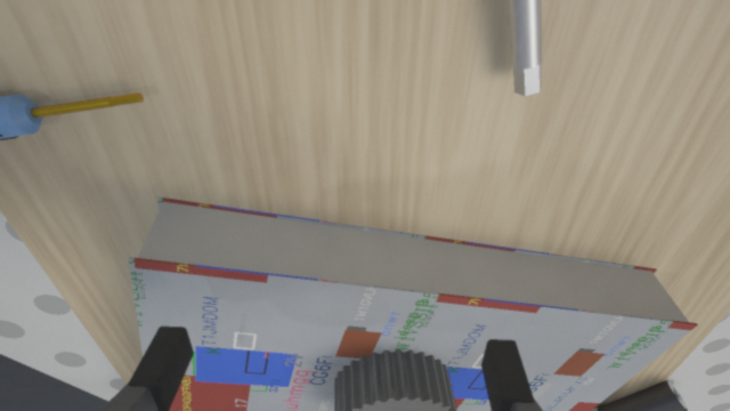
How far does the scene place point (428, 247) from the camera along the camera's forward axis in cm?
19.5

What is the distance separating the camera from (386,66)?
145 mm

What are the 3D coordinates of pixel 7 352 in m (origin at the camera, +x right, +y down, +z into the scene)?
(-0.199, 0.082, 0.240)

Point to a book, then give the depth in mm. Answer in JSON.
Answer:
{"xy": [379, 296], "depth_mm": 170}

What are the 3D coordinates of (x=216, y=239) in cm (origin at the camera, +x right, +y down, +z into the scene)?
(-5.8, 1.3, 16.7)

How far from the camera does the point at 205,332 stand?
18.0 centimetres

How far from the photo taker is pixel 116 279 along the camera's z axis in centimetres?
20.5

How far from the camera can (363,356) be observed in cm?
19.8

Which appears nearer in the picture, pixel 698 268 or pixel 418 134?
pixel 418 134

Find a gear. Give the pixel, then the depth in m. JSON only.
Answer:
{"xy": [394, 384], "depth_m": 0.186}

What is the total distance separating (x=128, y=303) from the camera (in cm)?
21.7

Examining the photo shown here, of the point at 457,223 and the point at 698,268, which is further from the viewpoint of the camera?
the point at 698,268

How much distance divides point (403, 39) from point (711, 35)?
104 mm

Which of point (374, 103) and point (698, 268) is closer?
point (374, 103)

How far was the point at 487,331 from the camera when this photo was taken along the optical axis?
19.1 centimetres

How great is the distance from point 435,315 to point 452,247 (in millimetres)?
34

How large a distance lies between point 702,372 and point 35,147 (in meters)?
0.410

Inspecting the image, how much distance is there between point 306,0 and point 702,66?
0.139 meters

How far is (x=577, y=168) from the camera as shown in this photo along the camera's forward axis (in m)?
0.178
